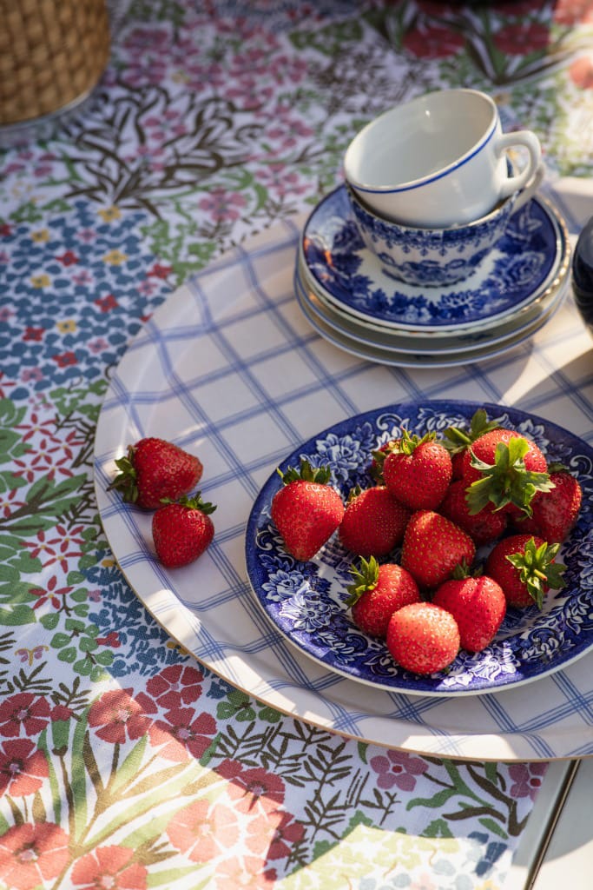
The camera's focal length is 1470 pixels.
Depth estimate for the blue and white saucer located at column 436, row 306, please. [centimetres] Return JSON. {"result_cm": 78.6}
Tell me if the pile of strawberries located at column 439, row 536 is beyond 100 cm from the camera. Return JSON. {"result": false}
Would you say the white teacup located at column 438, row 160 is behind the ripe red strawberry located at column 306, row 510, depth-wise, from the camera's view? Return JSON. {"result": true}
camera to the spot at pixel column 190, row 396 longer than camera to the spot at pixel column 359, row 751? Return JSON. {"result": true}
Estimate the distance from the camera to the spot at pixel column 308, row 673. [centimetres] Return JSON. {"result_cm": 67.3}
